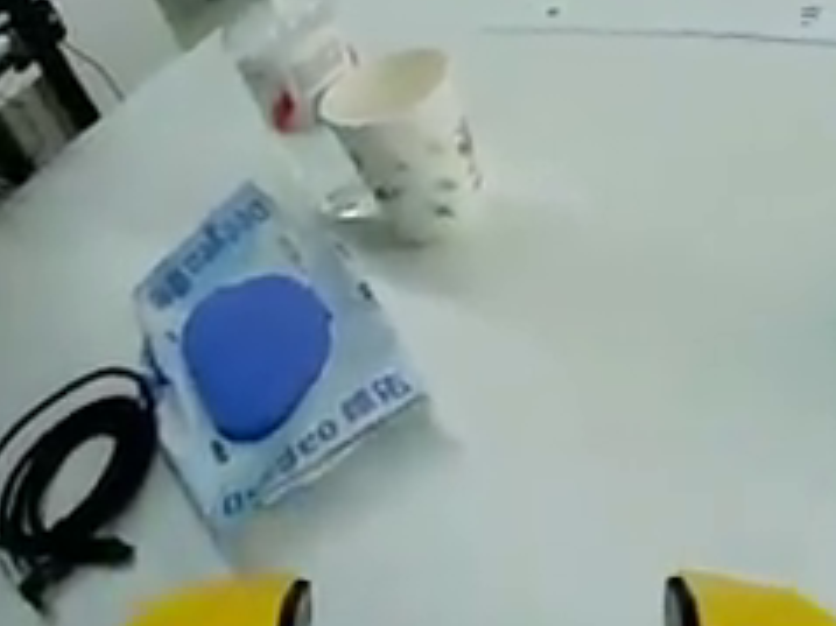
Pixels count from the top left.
1. Sweeping a vertical line from the image's left edge toward its right, would it reach the small blue packet at (274, 351) before the paper cup?
(A) no (B) yes
B
2. After rotating the frame by 180°, which direction from the paper cup, left or right, would you look to find the small blue packet at (274, 351)?
(A) left (B) right
B
